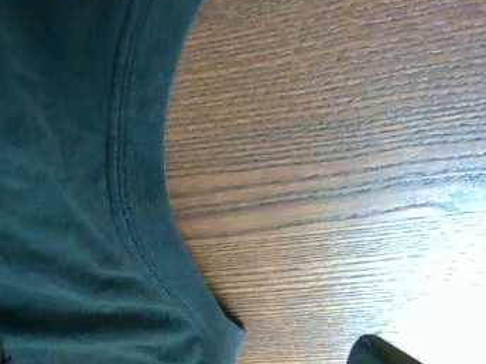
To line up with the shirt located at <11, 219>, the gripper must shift left.
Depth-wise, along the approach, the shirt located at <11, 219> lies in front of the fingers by 11.3 cm.
